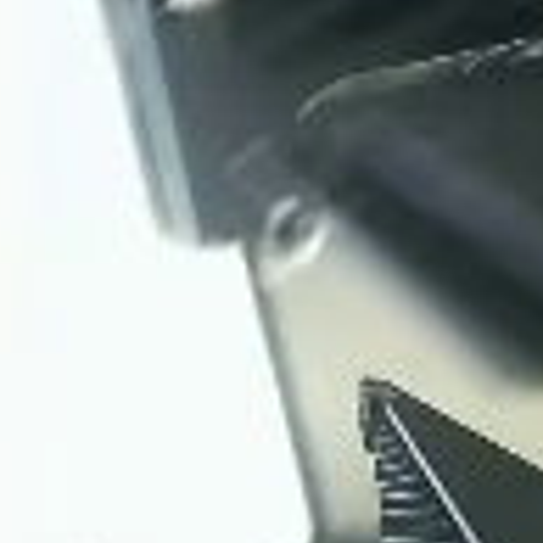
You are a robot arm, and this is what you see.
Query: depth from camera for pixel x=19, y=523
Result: 579 mm
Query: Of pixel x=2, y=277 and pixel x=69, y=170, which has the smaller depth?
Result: pixel x=2, y=277
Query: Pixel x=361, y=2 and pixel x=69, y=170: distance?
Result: 269 mm
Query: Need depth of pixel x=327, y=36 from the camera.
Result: 902 mm
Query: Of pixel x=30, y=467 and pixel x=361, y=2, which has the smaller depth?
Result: pixel x=30, y=467
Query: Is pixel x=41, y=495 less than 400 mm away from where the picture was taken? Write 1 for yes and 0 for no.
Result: 0
